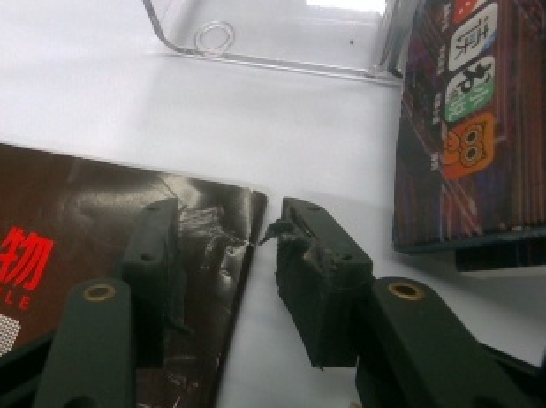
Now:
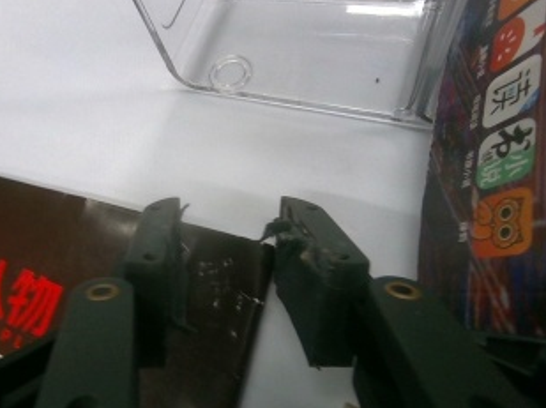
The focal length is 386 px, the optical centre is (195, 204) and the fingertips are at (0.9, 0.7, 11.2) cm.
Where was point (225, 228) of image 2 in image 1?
[214, 177]
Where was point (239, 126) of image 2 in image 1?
[225, 87]
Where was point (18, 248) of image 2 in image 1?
[5, 207]
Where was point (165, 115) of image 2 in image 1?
[152, 78]
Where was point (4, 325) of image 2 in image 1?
out of view
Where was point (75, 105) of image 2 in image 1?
[58, 69]
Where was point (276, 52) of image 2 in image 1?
[257, 17]
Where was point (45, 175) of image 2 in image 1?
[29, 136]
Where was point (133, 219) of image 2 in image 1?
[123, 177]
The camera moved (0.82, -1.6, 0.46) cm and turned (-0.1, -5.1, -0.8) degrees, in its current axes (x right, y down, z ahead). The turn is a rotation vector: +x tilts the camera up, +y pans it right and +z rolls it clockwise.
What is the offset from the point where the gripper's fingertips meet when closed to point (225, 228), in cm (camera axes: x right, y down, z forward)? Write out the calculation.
Same point in image 1: (214, 177)
Lens distortion: small
With the camera's turn undone = (214, 177) rotated by (0.1, 5.1, 0.8) degrees = (249, 177)
Parallax in y = 177 - 228 = -51 px
Pixels from centre = 177 - 204 = -27 px
Depth = (focal length · move down - pixels from centre · move ahead) / parallax = (386 · (-1.6) - (-27) · 0.46) / (-51) = (-617.6 - (-12.42)) / (-51) = -605.18 / (-51) = 11.9 cm
Right of the camera = (x - centre x) · depth / focal length = (225 - 195) · 11.9 / 386 = 0.9 cm
Down from the camera = (y - centre y) · depth / focal length = (228 - 204) · 11.9 / 386 = 0.7 cm
From the fingertips = (right, down, depth) - fingertips = (0.9, 0.7, 11.9) - (0.9, 0.7, 11.2) = (0.0, 0.0, 0.7) cm
Would closing now pinch that exact spot? maybe
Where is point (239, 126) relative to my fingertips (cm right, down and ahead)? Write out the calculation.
Same point in image 1: (225, 87)
Lens distortion: small
With the camera's turn undone = (225, 87) rotated by (0.1, 5.1, 0.8) degrees = (262, 86)
Parallax in y = 86 - 126 = -40 px
Pixels from centre = 86 - 204 = -118 px
Depth = (focal length · move down - pixels from centre · move ahead) / parallax = (386 · (-1.6) - (-118) · 0.46) / (-40) = (-617.6 - (-54.28)) / (-40) = -563.32 / (-40) = 14.1 cm
Right of the camera = (x - centre x) · depth / focal length = (239 - 195) · 14.1 / 386 = 1.6 cm
Down from the camera = (y - centre y) · depth / focal length = (126 - 204) · 14.1 / 386 = -2.8 cm
From the fingertips = (right, down, depth) - fingertips = (1.6, -2.8, 14.1) - (0.9, 0.7, 11.2) = (0.7, -3.5, 2.9) cm
Would closing now pinch that exact spot? no
